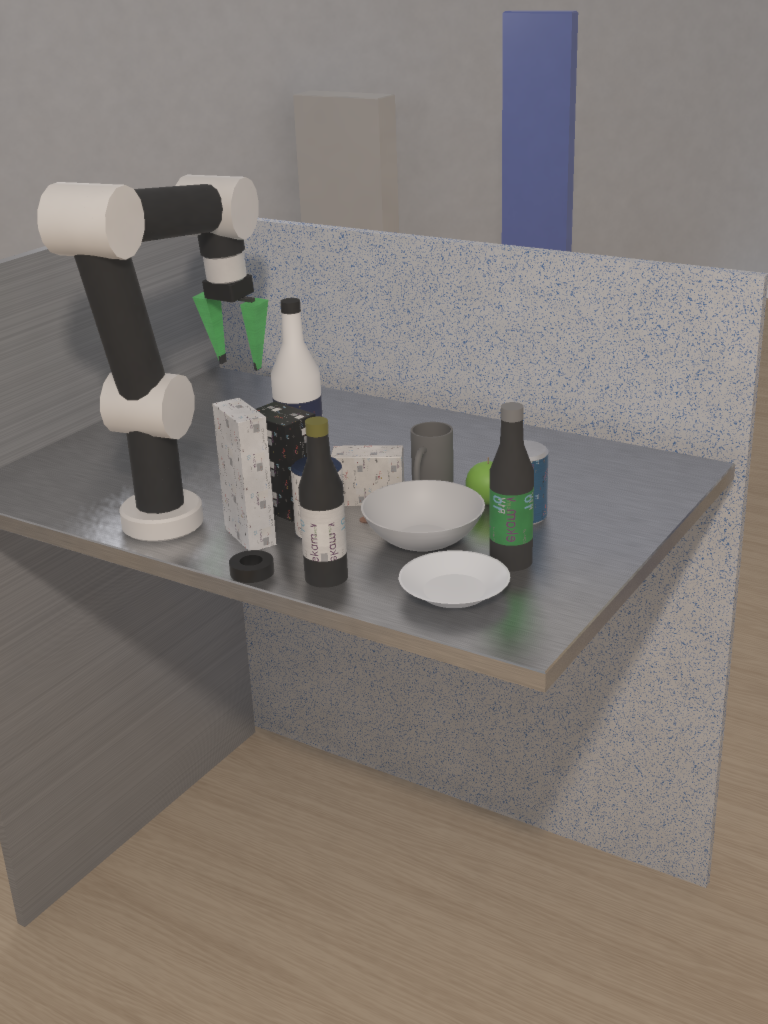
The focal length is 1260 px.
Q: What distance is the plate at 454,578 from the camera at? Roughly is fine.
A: about 1.7 metres
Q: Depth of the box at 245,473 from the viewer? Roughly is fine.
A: about 1.8 metres
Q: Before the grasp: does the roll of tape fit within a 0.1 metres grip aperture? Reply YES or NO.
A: YES
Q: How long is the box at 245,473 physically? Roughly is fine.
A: about 0.2 metres
